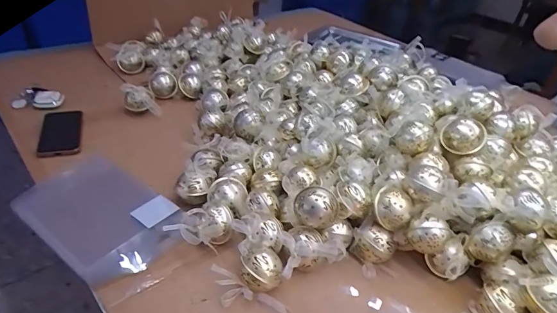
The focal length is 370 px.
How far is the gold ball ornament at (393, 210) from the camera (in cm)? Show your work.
Edges: (393, 184), (393, 231)
Real size ≈ 6.5 cm
Apparent size = 231 - 184 = 47 px
Distance = focal length × real size / apparent size = 370 × 6.5 / 47 = 51.2 cm
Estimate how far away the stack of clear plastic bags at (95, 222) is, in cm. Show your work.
Edges: (51, 177), (145, 270)
Real size ≈ 19.6 cm
Apparent size = √((145 - 51)² + (270 - 177)²) = 132 px
Distance = focal length × real size / apparent size = 370 × 19.6 / 132 = 54.9 cm
